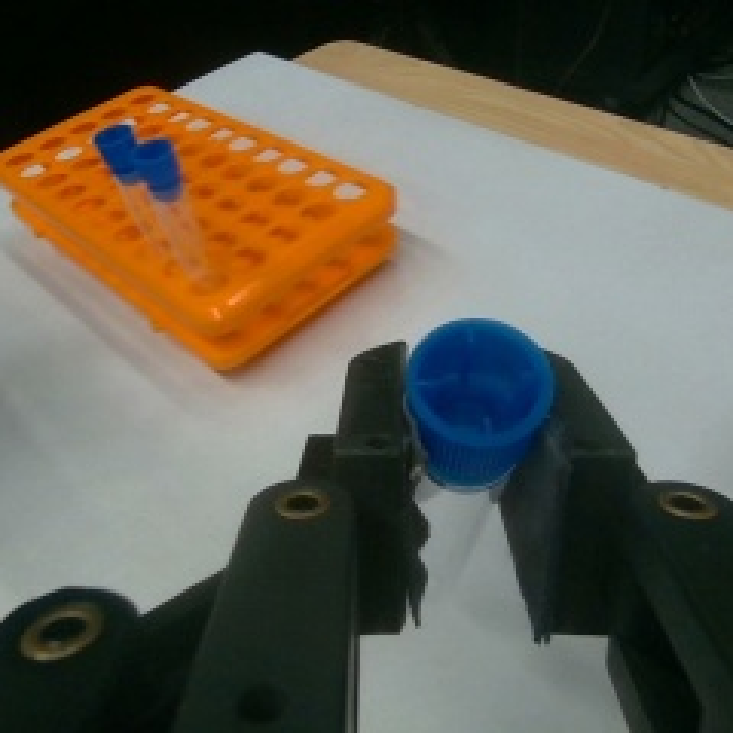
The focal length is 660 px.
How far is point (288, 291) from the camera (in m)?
0.32
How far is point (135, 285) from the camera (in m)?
0.32
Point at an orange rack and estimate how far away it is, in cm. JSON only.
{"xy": [294, 212], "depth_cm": 32.5}
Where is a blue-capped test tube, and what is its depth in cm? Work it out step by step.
Pixel: (178, 227)
Endpoints: (148, 140), (194, 280)
Apparent size = √((194 − 148)² + (280 − 140)²) = 147 px
Actual size ≈ 6.1 cm
Depth = focal length × actual size / apparent size = 660 × 6.1 / 147 = 27.4 cm
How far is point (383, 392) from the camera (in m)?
0.09
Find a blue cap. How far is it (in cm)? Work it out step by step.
Pixel: (477, 389)
Endpoints: (460, 322), (506, 474)
Apparent size = √((506 − 460)² + (474 − 322)²) = 159 px
Actual size ≈ 2.1 cm
Depth = focal length × actual size / apparent size = 660 × 2.1 / 159 = 8.7 cm
